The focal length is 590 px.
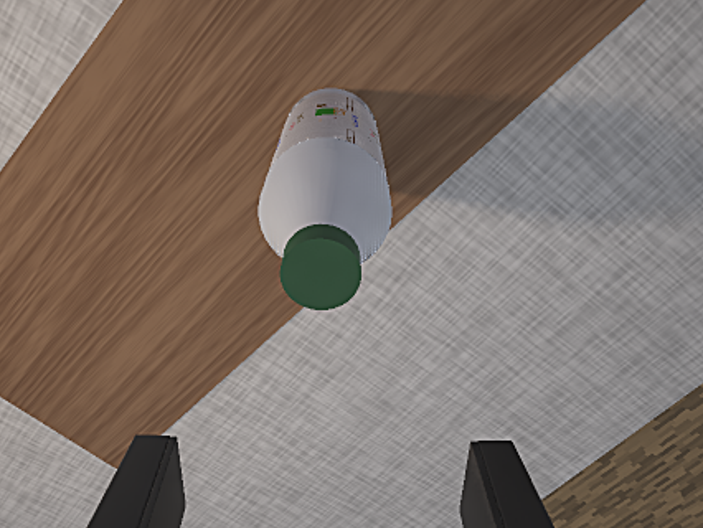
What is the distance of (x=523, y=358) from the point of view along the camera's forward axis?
0.472m

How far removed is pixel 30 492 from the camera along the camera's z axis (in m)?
0.538

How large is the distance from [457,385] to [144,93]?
0.320 m

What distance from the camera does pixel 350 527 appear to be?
561 mm

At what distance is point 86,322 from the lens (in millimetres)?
450

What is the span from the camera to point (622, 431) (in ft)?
1.664

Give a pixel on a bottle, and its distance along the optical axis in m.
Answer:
(325,198), 0.237 m

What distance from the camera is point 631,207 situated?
16.28 inches

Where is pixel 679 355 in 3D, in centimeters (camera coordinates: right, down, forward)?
(25.3, 7.1, 47.2)

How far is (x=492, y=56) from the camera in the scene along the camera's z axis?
36.5cm

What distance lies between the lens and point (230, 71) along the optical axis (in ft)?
1.201

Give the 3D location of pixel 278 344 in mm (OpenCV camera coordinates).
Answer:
(-58, 63, 463)
